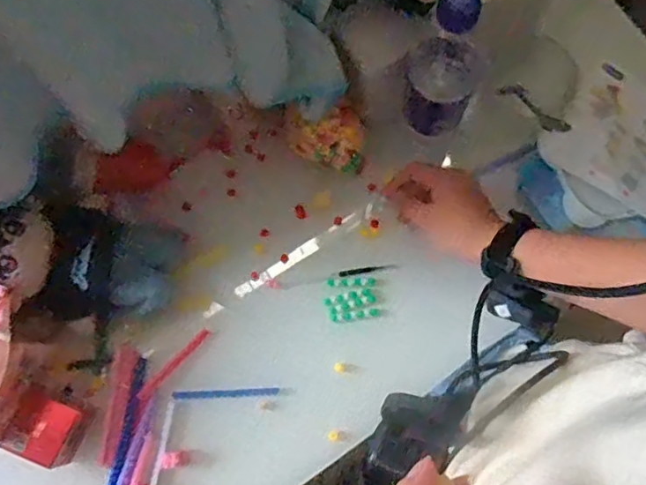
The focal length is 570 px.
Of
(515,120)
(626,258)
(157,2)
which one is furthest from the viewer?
(515,120)

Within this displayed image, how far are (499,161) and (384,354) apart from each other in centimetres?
22.5

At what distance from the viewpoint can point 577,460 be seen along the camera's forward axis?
269mm

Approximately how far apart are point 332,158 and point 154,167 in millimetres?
171

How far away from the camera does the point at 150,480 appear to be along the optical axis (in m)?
0.540

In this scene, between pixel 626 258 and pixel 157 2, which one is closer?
pixel 626 258

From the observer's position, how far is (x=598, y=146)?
55.0 centimetres

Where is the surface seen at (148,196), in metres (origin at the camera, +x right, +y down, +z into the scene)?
(-0.166, -0.044, 0.567)

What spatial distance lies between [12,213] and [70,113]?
99 millimetres

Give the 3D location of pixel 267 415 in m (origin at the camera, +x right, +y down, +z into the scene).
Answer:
(-0.054, 0.172, 0.566)

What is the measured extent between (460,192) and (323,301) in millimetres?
177

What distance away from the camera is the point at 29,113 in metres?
0.509

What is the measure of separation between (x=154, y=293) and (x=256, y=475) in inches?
7.99

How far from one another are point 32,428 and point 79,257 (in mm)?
158

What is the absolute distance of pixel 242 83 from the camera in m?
0.544

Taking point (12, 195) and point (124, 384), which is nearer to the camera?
point (12, 195)

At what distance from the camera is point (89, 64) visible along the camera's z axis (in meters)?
0.513

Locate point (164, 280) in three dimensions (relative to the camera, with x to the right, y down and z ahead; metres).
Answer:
(-0.155, 0.038, 0.575)

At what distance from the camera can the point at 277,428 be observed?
56.3cm

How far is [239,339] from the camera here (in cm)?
58.1

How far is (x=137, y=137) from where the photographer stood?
0.551m

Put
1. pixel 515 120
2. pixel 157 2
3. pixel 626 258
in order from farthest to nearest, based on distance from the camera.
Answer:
pixel 515 120, pixel 157 2, pixel 626 258

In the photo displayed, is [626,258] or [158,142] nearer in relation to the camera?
[626,258]
